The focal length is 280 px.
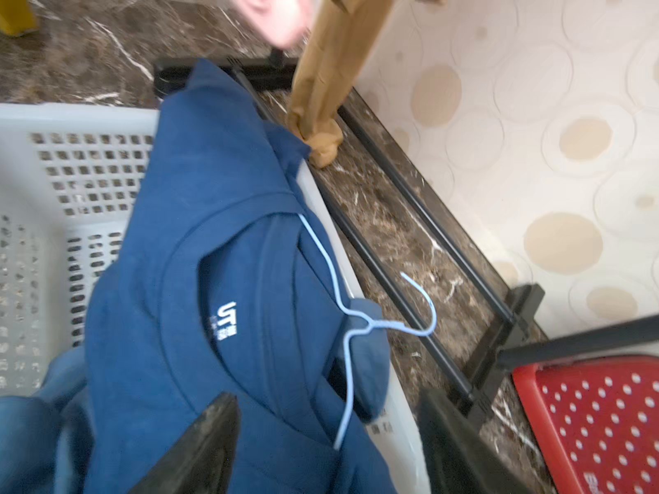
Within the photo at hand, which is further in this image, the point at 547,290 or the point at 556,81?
the point at 547,290

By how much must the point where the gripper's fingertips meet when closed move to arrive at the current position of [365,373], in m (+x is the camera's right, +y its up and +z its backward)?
(0.028, -0.042, -0.120)

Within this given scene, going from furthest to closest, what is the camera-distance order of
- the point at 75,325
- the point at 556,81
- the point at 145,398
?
the point at 556,81 > the point at 75,325 > the point at 145,398

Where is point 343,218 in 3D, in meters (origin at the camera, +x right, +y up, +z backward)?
(0.020, 0.037, -0.382)

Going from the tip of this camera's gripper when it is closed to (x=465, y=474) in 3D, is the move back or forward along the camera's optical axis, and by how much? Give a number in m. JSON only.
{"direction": "back", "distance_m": 0.030}

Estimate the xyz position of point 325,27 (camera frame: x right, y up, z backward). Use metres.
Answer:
(-0.004, 0.180, -0.241)

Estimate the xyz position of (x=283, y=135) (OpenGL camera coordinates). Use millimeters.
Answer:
(-49, 110, -292)

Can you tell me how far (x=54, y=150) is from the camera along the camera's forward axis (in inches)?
8.61

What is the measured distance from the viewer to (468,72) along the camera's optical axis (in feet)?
1.599

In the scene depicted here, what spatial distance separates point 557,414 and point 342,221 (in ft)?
1.165

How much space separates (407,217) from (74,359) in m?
0.449

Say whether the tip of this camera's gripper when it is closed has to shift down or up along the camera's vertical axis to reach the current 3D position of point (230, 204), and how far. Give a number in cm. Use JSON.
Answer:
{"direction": "up", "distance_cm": 8.1}

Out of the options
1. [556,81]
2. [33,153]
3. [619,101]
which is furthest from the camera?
[556,81]

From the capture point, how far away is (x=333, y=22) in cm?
23.2

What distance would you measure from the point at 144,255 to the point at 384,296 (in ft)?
0.955

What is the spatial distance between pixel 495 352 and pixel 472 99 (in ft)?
1.312

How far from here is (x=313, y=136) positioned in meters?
0.413

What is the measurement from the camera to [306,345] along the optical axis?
185 mm

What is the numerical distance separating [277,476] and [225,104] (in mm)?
265

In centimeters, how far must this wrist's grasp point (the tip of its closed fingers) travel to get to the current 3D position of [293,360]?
8.3

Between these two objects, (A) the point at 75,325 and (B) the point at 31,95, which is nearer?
(A) the point at 75,325

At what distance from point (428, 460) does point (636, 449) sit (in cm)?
37.6

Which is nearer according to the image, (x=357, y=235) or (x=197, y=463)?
(x=197, y=463)

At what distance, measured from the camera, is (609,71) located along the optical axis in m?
0.368

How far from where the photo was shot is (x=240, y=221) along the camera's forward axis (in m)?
0.214

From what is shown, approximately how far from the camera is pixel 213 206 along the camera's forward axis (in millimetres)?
213

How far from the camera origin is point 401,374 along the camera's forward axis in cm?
34.4
